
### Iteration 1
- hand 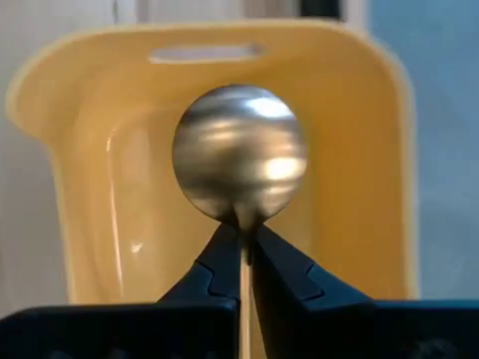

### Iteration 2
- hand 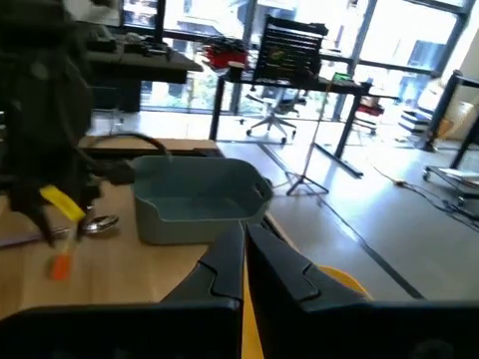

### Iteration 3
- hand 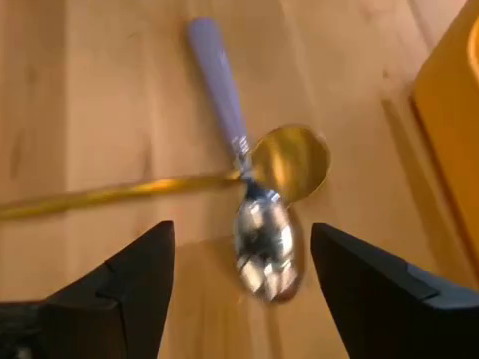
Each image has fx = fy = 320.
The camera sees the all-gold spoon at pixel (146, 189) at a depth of 16 centimetres.
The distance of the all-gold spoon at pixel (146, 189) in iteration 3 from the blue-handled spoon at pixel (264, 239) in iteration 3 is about 6 centimetres.
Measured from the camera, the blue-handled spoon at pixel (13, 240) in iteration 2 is 40 centimetres away.
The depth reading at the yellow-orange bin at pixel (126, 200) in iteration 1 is 18 centimetres.
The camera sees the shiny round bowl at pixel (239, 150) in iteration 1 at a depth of 9 centimetres.
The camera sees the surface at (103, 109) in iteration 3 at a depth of 17 centimetres.
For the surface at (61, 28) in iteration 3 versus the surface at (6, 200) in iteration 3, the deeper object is the surface at (61, 28) in iteration 3.
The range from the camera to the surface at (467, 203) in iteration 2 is 288 centimetres.
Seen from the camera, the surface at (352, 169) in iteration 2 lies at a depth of 315 centimetres.
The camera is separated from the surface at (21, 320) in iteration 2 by 3 centimetres.
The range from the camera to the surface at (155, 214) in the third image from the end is 18 centimetres.
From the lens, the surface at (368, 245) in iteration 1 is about 16 centimetres away.
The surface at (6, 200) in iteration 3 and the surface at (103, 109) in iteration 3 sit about 7 centimetres from each other.
